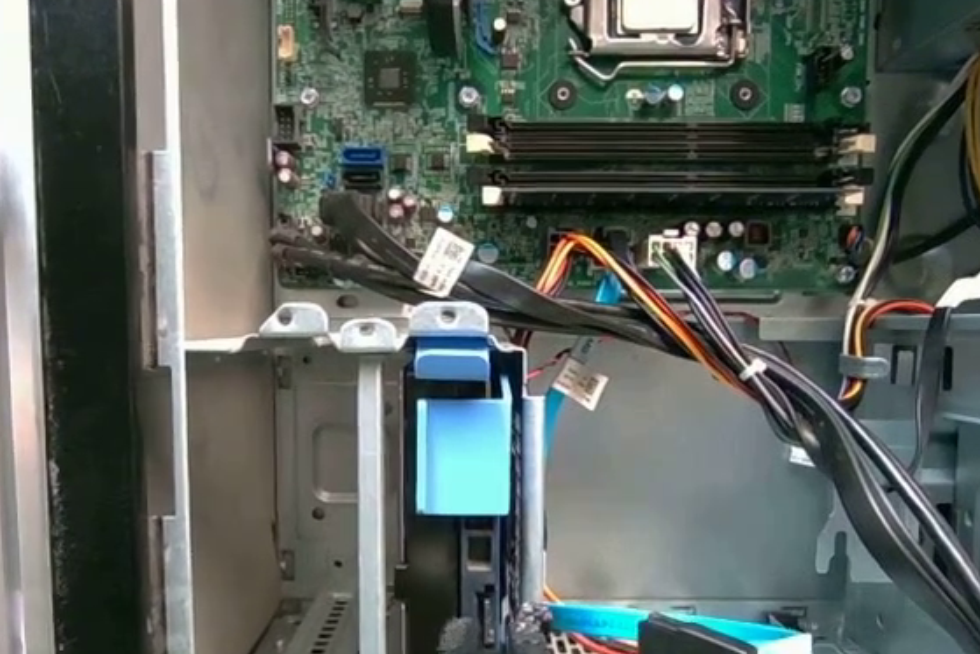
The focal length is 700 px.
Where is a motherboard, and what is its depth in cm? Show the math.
Position in the image: (640, 99)
Opposite edges: (276, 120), (865, 120)
Apparent span = 865 - 276 = 589 px
Actual span ≈ 24.1 cm
Depth = focal length · actual span / apparent span = 700 · 24.1 / 589 = 28.6 cm
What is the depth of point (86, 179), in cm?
13.5
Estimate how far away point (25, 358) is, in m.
0.314
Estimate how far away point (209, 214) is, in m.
0.225
